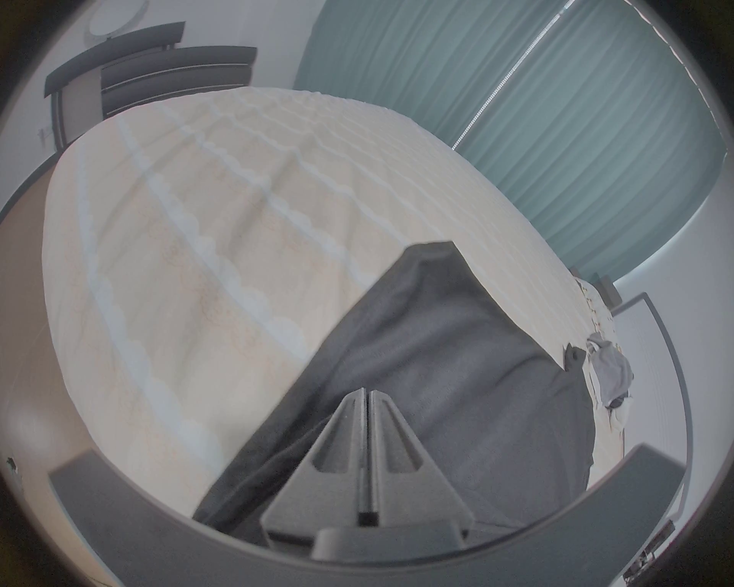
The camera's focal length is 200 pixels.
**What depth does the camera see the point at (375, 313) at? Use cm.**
13.8

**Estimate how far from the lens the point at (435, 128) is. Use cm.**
114.2

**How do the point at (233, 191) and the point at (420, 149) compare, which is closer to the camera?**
point at (233, 191)

